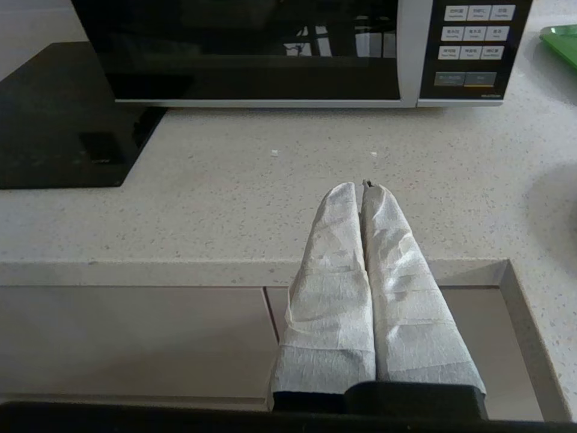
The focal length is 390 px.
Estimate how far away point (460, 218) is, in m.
0.35
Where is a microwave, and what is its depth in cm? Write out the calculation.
Position in the image: (193, 53)
Edge pixels: (96, 53), (516, 53)
Size in pixels = 516 - 96 = 420 px
Physical size ≈ 47.2 cm
Depth = focal length · physical size / size in pixels = 390 · 47.2 / 420 = 43.8 cm
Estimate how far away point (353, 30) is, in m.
0.41
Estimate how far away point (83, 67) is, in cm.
58.7
